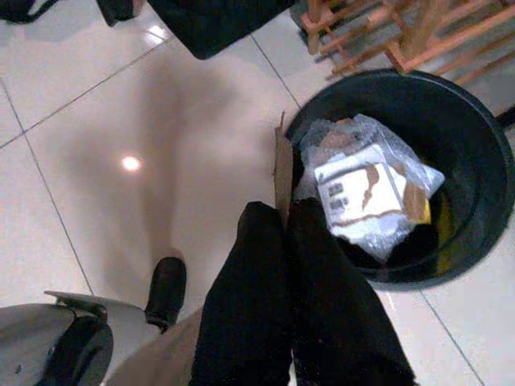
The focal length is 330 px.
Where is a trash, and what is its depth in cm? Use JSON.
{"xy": [374, 188], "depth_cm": 42.5}
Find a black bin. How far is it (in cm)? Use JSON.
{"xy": [449, 129], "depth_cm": 44.7}
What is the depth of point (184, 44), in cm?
67.0
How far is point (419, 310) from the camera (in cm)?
56.3
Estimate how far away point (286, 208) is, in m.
0.09
